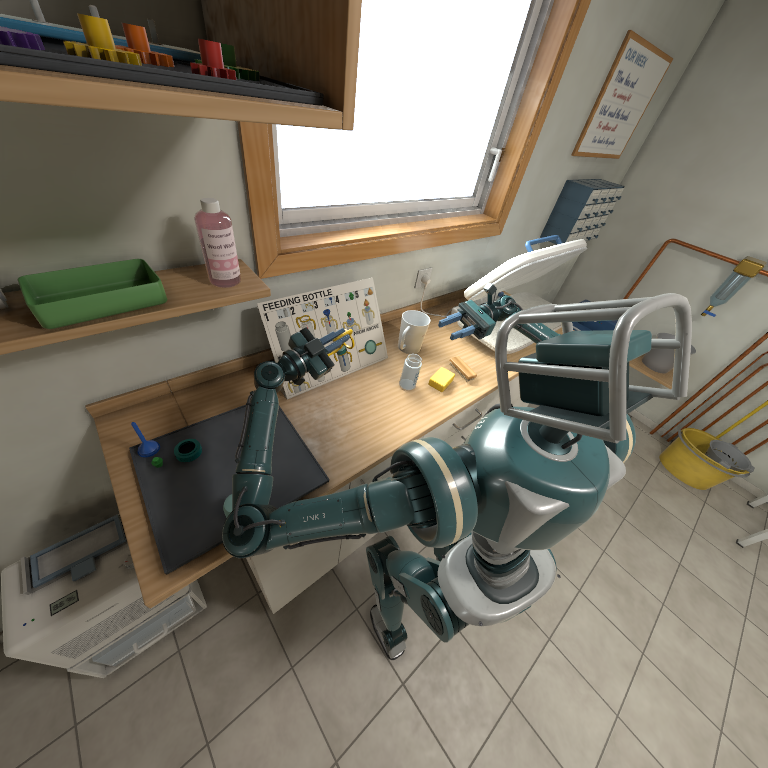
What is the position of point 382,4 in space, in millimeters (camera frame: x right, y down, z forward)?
(-4, -976, 823)

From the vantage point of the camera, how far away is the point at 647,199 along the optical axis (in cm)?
207.1

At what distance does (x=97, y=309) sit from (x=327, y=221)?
0.716 metres

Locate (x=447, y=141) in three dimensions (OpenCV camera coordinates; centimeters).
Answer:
(23.9, -91.4, 120.8)

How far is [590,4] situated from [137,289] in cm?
168.7

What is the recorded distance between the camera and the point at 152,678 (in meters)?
1.145

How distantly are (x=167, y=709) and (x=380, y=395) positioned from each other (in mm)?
1301

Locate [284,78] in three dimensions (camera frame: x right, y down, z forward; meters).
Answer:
(-0.142, -0.437, 0.458)

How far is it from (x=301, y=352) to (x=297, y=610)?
1.219 m

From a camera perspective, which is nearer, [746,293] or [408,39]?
[408,39]

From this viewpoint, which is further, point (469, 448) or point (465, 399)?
point (465, 399)

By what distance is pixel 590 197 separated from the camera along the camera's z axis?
1641 millimetres

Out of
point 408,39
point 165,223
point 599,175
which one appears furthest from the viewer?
point 599,175

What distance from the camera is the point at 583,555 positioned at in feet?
5.585

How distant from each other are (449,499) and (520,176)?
4.918 feet

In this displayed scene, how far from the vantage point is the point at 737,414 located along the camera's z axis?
2107mm

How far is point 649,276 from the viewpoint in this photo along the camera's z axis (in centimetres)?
220.0

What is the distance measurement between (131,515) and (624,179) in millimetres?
3057

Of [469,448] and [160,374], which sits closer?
[469,448]

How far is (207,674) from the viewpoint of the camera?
3.847ft

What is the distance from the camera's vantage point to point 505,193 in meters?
1.421

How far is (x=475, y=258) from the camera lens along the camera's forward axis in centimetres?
159.3

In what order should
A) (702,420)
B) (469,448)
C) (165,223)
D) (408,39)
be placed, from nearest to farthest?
1. (469,448)
2. (165,223)
3. (408,39)
4. (702,420)
